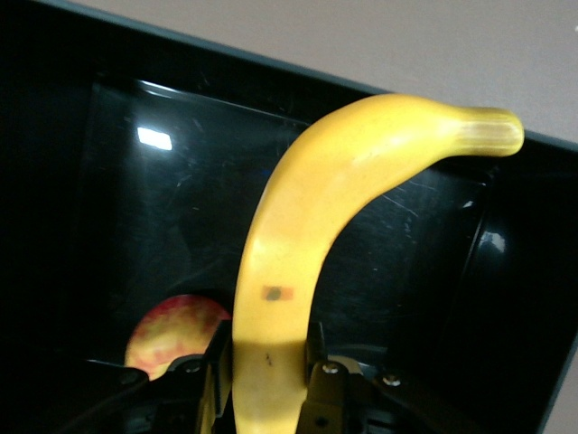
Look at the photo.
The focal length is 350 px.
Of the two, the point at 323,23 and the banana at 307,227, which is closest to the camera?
the banana at 307,227
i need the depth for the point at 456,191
26.5 cm
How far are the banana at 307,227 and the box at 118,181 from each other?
18.4 cm
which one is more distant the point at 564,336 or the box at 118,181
the box at 118,181
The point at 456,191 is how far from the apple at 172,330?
22.3 cm
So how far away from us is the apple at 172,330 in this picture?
21.2 cm
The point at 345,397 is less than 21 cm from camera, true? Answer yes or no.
yes
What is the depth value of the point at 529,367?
20.1 cm
